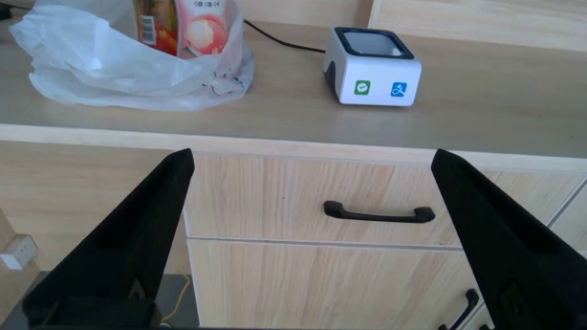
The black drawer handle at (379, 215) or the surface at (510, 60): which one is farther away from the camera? The surface at (510, 60).
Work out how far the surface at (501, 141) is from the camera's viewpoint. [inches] 13.4 in.
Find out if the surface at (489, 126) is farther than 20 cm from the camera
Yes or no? Yes.
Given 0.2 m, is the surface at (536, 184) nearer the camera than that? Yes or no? No.
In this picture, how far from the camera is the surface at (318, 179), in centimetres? 33.6 cm.
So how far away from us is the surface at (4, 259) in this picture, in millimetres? 956 mm.
